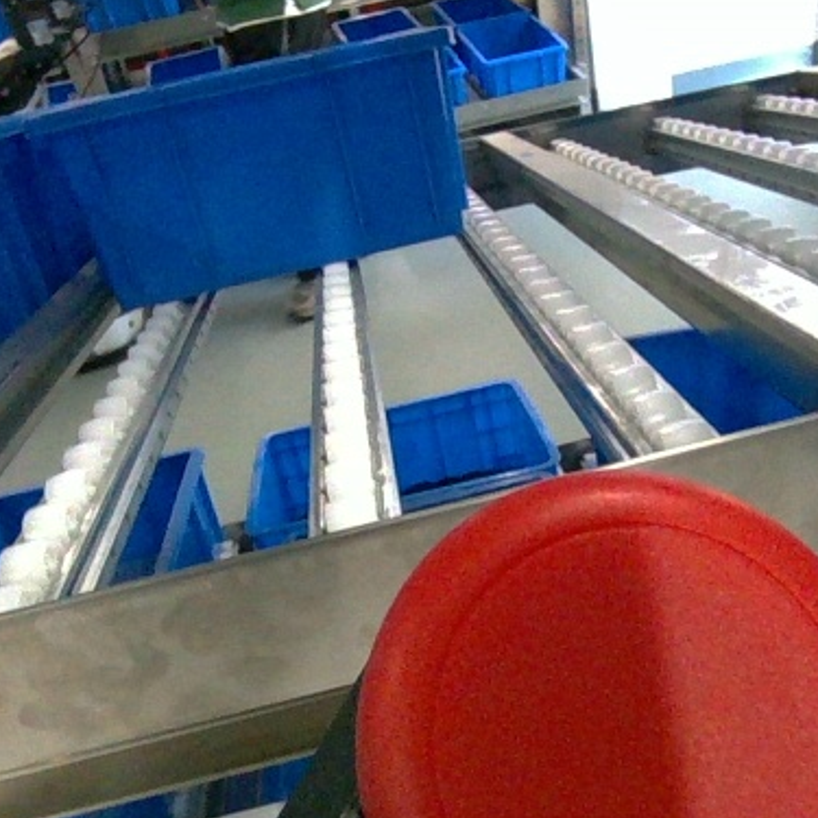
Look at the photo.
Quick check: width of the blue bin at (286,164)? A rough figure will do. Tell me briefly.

Close to 172 mm.

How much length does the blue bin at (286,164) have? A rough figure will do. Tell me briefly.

I'd put the blue bin at (286,164) at 319 mm.

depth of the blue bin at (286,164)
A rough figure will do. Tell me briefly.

I'd say 745 mm.

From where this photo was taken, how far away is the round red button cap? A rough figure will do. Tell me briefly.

Maybe 63 mm.

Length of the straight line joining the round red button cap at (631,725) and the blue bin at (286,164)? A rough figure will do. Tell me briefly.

About 749 mm apart.

